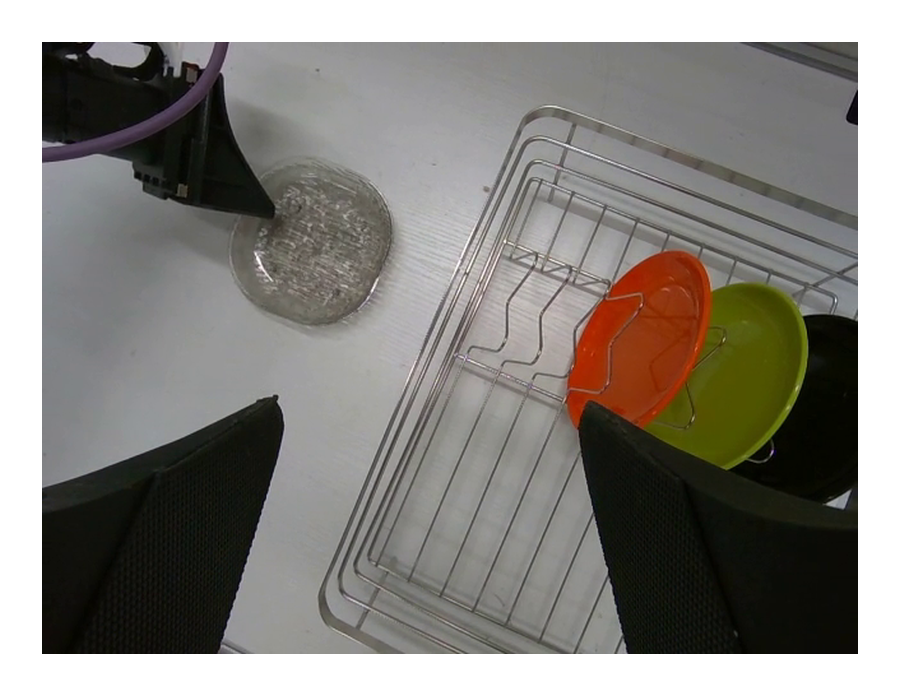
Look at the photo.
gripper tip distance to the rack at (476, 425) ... 30.4cm
